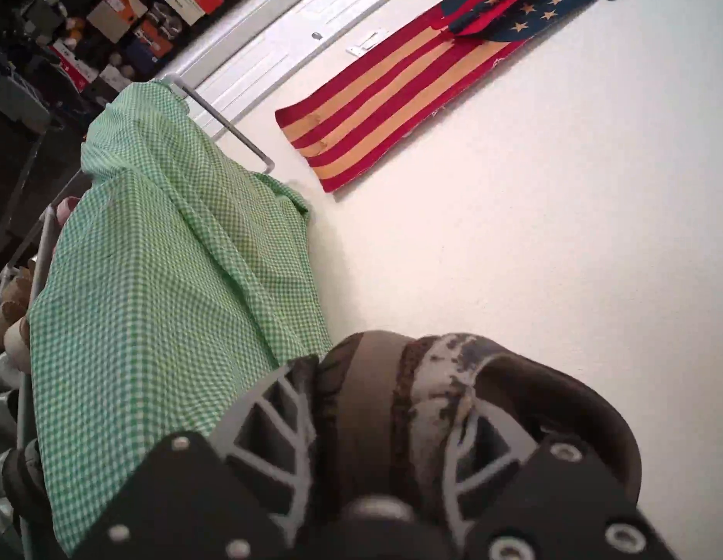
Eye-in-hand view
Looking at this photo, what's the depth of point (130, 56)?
174.5cm.
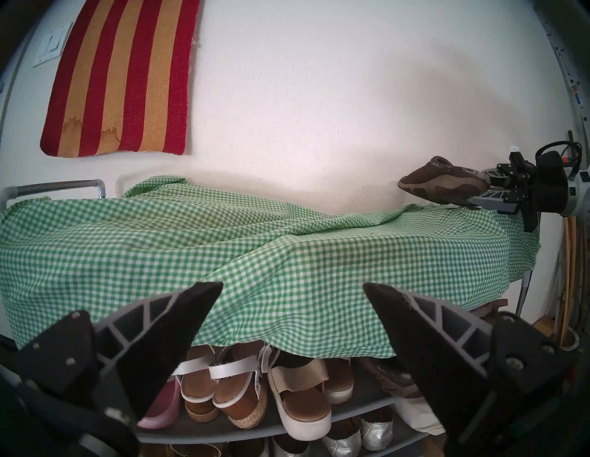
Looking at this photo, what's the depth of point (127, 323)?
6.6cm.
